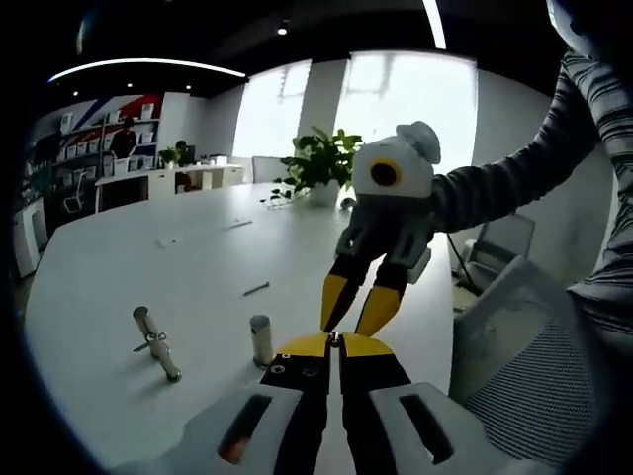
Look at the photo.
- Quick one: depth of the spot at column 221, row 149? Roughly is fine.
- 404 cm
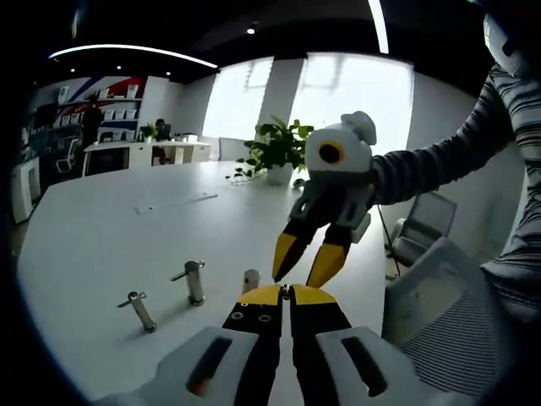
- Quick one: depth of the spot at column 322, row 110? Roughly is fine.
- 243 cm
